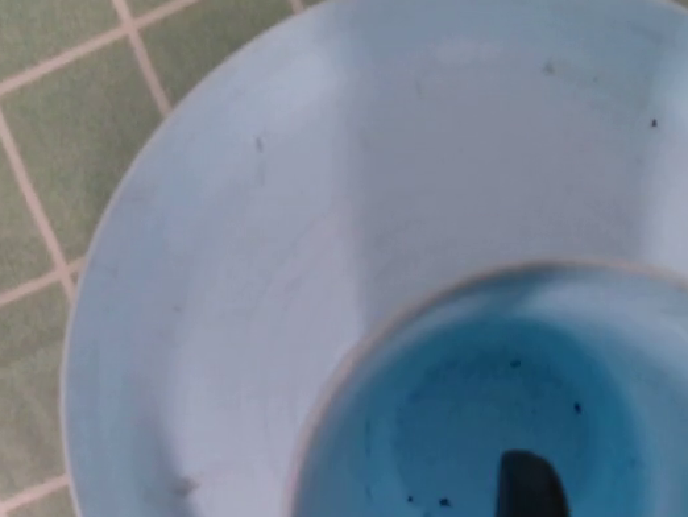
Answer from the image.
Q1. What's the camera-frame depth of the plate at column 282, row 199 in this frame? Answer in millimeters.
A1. Approximately 189 mm.

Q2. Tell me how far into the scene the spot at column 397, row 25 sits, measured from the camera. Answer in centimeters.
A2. 18.3 cm or so.

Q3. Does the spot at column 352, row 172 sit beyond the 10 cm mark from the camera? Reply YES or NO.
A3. YES.

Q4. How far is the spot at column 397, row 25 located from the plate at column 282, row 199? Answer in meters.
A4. Straight line: 0.047 m.

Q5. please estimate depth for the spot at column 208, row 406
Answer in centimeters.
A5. The depth is 18.5 cm.

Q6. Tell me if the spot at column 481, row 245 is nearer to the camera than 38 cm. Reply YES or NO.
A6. YES.

